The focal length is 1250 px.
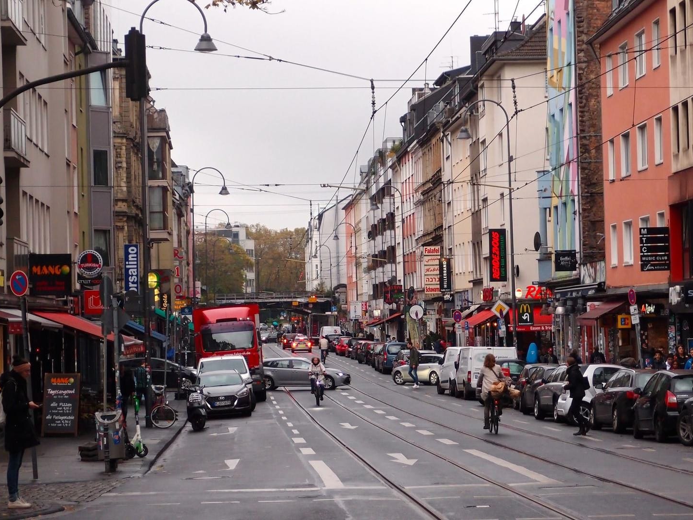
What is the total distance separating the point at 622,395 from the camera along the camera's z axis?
26.9 meters

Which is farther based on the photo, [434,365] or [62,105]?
[434,365]

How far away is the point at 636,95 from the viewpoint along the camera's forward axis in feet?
143

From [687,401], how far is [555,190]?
34.8 m

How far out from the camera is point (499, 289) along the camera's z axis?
68.8 m

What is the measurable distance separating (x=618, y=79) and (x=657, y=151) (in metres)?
5.03

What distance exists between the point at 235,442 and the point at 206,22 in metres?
10.8

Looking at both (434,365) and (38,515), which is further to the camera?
(434,365)

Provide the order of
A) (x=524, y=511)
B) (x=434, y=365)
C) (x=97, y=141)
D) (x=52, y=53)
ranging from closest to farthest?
(x=524, y=511) → (x=52, y=53) → (x=97, y=141) → (x=434, y=365)

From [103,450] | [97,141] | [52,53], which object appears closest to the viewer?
[103,450]

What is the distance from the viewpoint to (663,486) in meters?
15.8

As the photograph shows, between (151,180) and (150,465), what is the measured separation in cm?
5712

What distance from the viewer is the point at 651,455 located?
2094cm

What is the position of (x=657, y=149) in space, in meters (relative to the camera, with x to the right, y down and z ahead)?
(10.48, -3.73, 42.02)

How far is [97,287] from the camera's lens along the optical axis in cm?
4633

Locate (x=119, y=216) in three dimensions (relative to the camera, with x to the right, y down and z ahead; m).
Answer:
(-11.90, -2.26, 66.30)

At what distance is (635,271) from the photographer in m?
44.2

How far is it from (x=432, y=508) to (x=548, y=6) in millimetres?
46815

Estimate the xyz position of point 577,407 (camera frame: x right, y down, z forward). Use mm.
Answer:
(4986, 3182, 26913)

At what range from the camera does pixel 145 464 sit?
2158 cm

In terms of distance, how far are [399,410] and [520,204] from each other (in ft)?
100

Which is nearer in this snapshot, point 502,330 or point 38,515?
point 38,515

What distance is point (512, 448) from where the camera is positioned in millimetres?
23005
